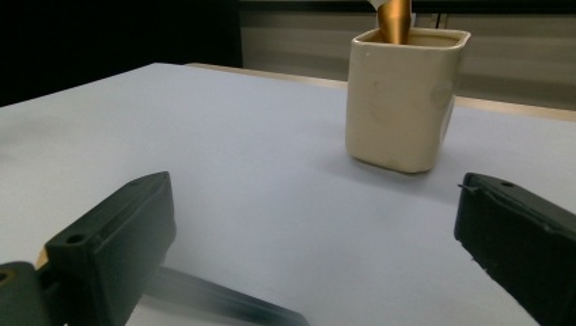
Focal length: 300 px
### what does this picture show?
A gripper's black jaws are open over a white table, with a cream cup standing further back.

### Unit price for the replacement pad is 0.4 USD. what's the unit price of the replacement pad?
The replacement pad costs 0.4 USD.

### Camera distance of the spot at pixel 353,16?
141.0 cm

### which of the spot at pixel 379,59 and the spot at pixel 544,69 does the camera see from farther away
the spot at pixel 544,69

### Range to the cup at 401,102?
22.7 cm

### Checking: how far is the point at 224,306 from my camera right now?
15.8 cm

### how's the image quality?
Dim, soft and a bit grainy.

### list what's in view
A cream square cup with a copper-coloured object in it, a white tabletop, a dark blurry strip and two black gripper jaws.

